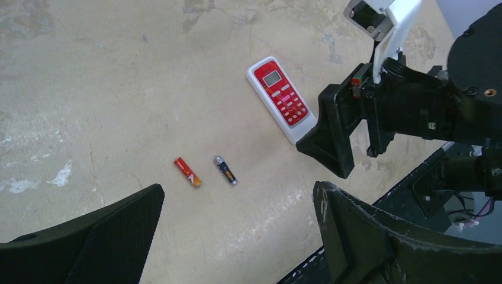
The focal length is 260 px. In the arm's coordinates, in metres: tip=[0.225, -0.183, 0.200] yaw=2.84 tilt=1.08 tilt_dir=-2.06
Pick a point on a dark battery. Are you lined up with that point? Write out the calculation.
Dark battery: pixel (218, 160)
Spot straight below the gripper: (198, 192)
Offset right in the image: about 0.024 m
Offset up in the image: about 0.041 m
Image right, in the arm's axes = (cos(yaw), sin(yaw)) = (cos(2.84), sin(2.84)) = (-0.955, 0.297)
Image up, in the arm's axes = (-sin(yaw), cos(yaw)) = (-0.297, -0.955)
Move = offset right * image right + offset up * image up = 0.024 * (-0.955, 0.297) + 0.041 * (-0.297, -0.955) = (-0.035, -0.032) m
Goal = tip + move = (0.225, -0.183) + (-0.035, -0.032) = (0.190, -0.215) m
Length of the move = sqrt((-0.035)^2 + (-0.032)^2) = 0.047 m
Lined up (within 0.02 m)? 0.047 >= 0.02, so no
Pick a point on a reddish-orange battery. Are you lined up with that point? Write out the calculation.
Reddish-orange battery: pixel (180, 163)
Spot straight below the gripper: (198, 192)
Offset right in the image: about -0.024 m
Offset up in the image: about 0.034 m
Image right, in the arm's axes = (cos(yaw), sin(yaw)) = (cos(2.84), sin(2.84)) = (-0.955, 0.297)
Image up, in the arm's axes = (-sin(yaw), cos(yaw)) = (-0.297, -0.955)
Move = offset right * image right + offset up * image up = -0.024 * (-0.955, 0.297) + 0.034 * (-0.297, -0.955) = (0.013, -0.040) m
Goal = tip + move = (0.225, -0.183) + (0.013, -0.040) = (0.238, -0.223) m
Length of the move = sqrt(0.013^2 + (-0.040)^2) = 0.042 m
Lined up (within 0.02 m)? 0.042 >= 0.02, so no
